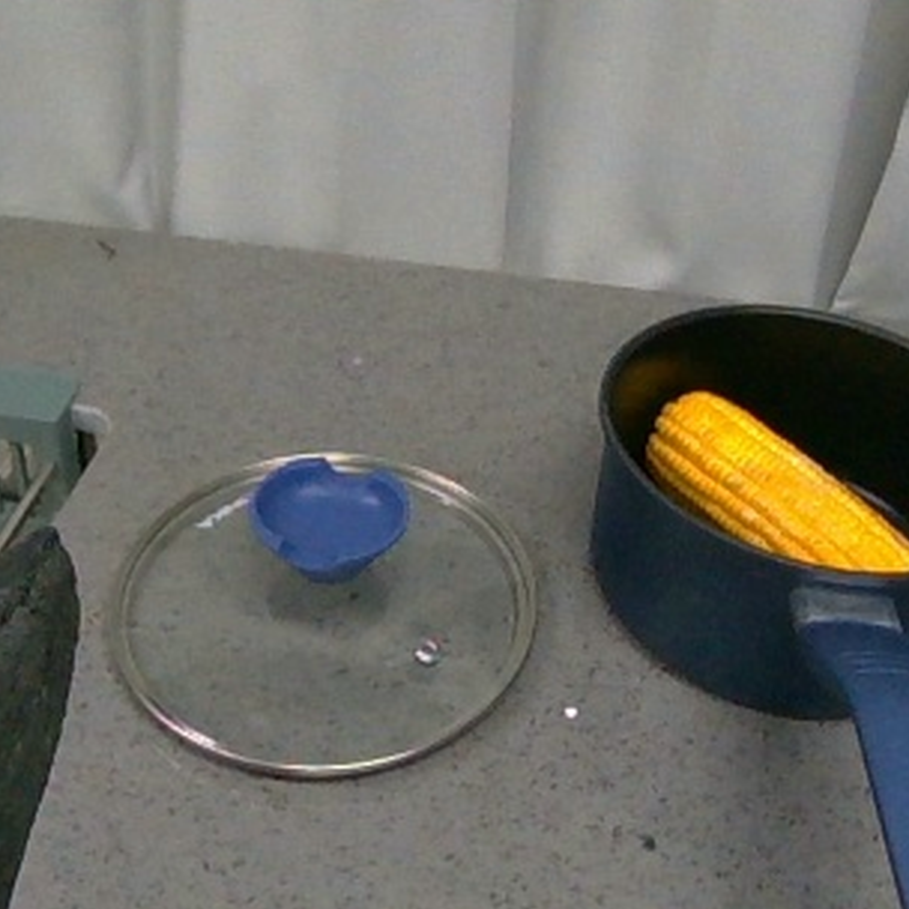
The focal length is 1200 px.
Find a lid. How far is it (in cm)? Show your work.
Location: (324, 614)
Endpoints: (112, 615), (533, 615)
Apparent size = 533 - 112 = 421 px
Actual size ≈ 16.7 cm
Distance = focal length × actual size / apparent size = 1200 × 16.7 / 421 = 47.6 cm
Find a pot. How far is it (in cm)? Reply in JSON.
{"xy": [790, 638], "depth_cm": 41.6}
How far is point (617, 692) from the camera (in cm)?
45.5
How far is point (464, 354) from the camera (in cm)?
64.2
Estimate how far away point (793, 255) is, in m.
0.685
